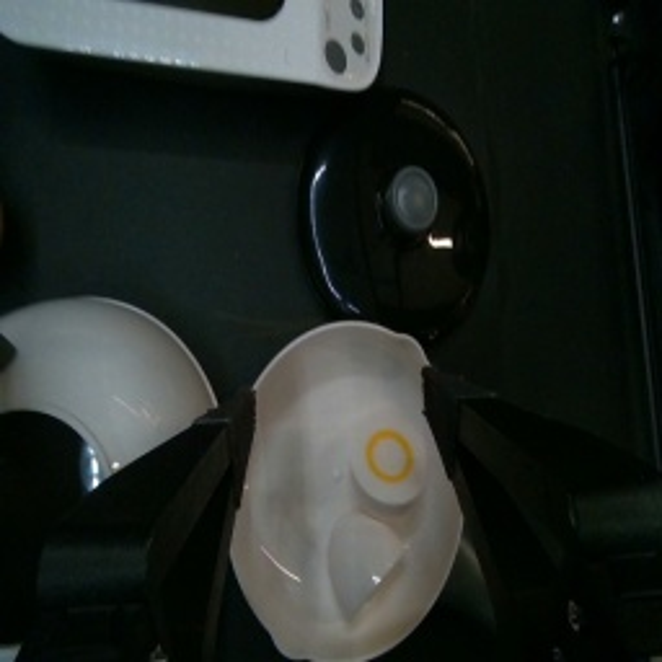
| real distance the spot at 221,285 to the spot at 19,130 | 12 cm |
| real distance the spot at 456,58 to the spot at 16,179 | 27 cm |
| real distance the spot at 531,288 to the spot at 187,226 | 23 cm |
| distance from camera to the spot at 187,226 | 22 cm |
